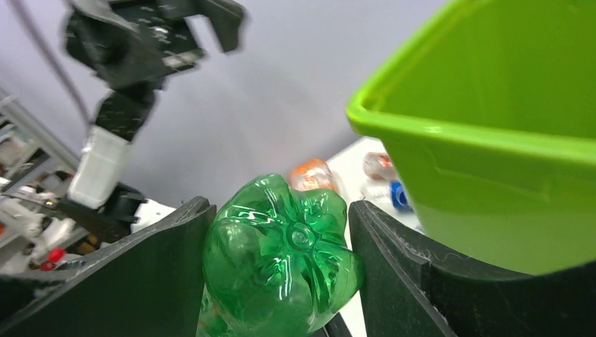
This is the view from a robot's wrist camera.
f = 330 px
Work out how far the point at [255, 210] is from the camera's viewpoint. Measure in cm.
11.7 cm
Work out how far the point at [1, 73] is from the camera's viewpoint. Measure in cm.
60.1 cm
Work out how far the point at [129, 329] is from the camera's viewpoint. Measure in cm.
6.9 cm
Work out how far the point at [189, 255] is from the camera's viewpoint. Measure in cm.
10.9 cm
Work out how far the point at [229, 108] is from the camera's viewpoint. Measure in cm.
79.6 cm
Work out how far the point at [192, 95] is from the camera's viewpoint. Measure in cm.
75.2 cm
